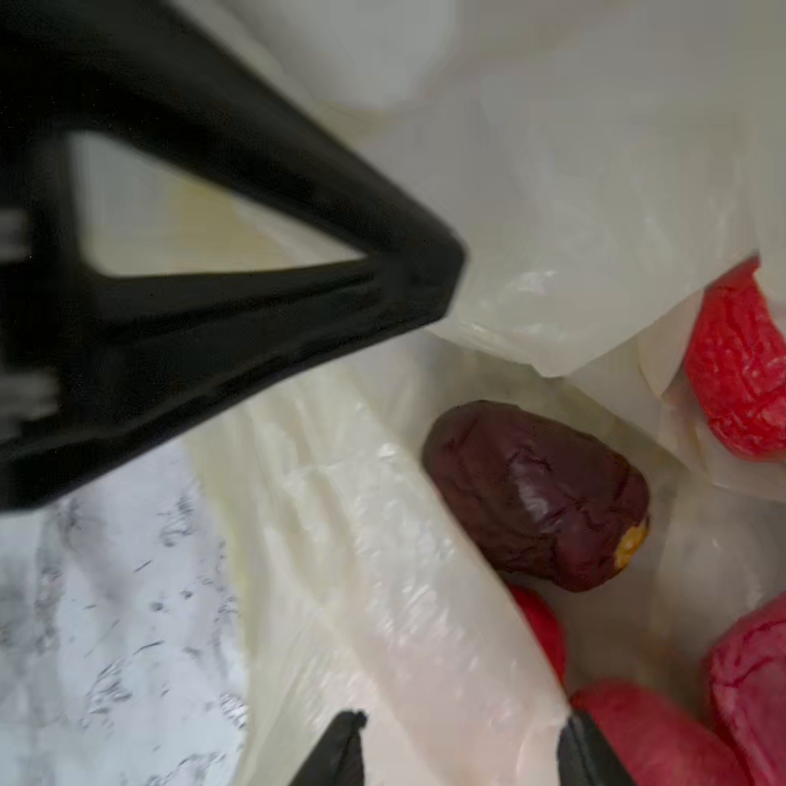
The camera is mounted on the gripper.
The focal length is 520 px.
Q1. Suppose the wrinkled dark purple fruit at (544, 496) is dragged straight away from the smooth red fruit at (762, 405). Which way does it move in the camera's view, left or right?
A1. left

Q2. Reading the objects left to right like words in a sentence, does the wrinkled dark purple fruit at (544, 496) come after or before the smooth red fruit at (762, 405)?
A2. before

